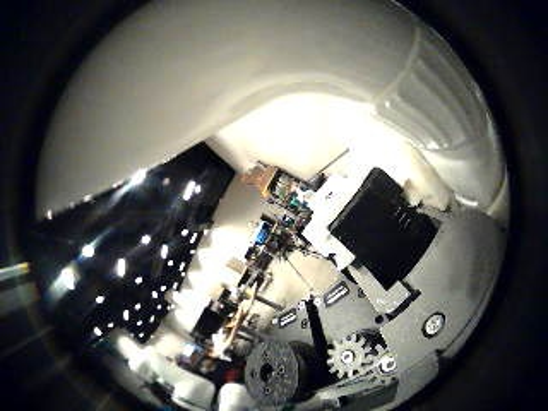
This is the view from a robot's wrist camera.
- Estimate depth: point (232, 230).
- 554 centimeters
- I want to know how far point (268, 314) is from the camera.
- 237 centimeters
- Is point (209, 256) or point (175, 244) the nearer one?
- Point (175, 244)
